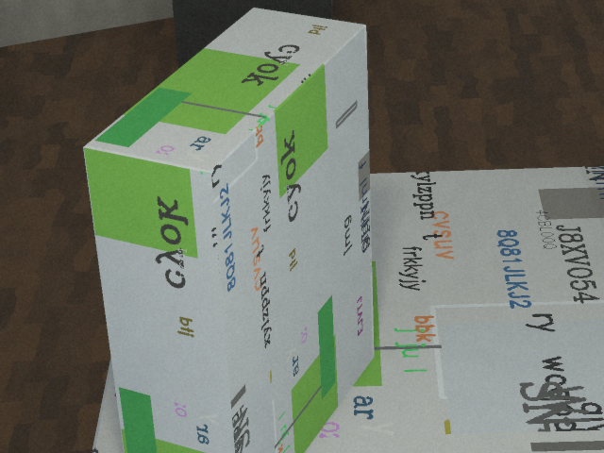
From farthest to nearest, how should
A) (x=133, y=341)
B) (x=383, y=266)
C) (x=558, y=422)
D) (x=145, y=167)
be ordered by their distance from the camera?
(x=383, y=266) → (x=558, y=422) → (x=133, y=341) → (x=145, y=167)

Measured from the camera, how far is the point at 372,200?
1.034 m

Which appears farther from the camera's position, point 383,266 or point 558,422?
point 383,266

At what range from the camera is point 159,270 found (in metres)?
0.693

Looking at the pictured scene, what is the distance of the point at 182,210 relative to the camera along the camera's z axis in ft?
2.196

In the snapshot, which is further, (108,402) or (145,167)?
(108,402)

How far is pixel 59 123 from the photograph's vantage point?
270.4 cm

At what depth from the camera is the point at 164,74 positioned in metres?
2.856

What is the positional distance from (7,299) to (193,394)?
1555 millimetres

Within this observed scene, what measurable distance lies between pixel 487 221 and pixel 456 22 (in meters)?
2.041

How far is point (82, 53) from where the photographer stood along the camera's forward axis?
2.951 m

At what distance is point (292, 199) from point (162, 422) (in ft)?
0.407

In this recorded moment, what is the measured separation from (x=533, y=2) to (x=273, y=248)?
2.431m

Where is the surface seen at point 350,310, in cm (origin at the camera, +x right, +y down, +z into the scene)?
(2.6, 4.6, 83.3)

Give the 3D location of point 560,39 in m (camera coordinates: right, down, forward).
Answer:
(0.487, -0.353, 2.912)

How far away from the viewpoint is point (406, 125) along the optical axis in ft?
8.665

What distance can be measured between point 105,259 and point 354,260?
0.167m

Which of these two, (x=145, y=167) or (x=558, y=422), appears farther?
(x=558, y=422)

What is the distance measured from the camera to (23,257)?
91.70 inches

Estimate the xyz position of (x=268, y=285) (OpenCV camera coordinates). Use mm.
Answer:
(-16, 28, 728)

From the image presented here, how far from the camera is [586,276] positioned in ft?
3.095

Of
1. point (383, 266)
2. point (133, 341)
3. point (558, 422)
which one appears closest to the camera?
point (133, 341)
